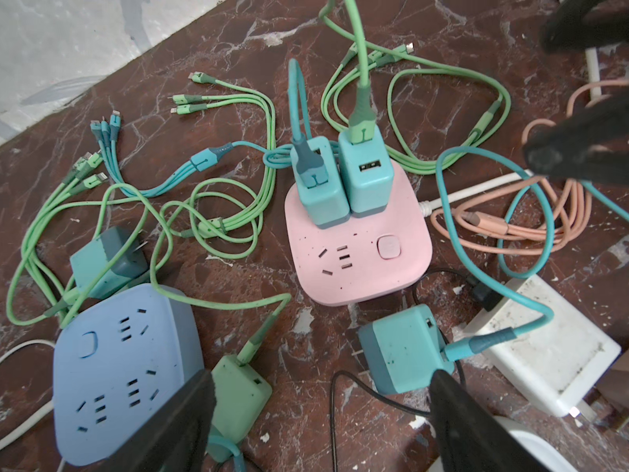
With 4.4 cm more along my pointing direction, would I still be short of the pink socket seen at column 358, row 261? (yes/no) Yes
what's the side-to-side gap from the fingers to the pink socket seen at column 358, row 261
In centimetres, please. Answer in a sentence. Taken left-right from the claw, the pink socket seen at column 358, row 261 is located 2.7 cm to the right.
